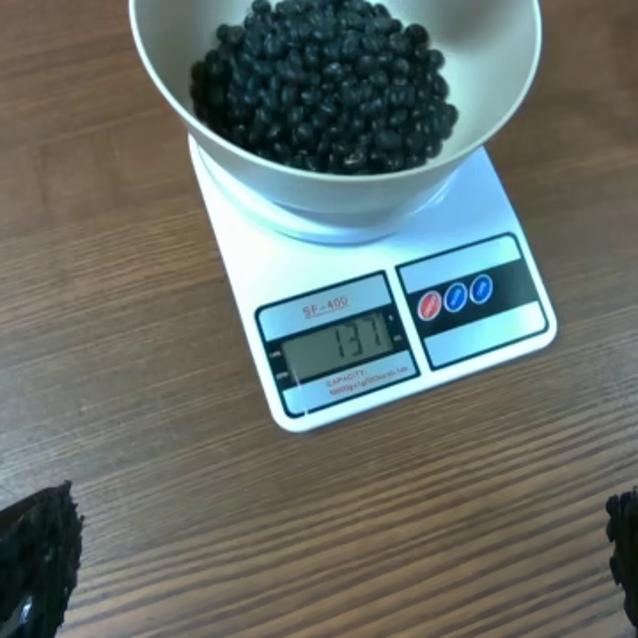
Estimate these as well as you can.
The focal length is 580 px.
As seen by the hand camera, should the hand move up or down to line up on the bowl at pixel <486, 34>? up
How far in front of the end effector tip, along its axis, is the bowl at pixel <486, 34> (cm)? 23.7
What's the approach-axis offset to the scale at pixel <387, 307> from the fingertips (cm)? 18.8
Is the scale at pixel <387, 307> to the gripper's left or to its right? right
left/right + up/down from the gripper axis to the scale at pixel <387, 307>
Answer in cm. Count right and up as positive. (+1.4, -4.8)
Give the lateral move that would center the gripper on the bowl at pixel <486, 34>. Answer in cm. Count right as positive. +6.1
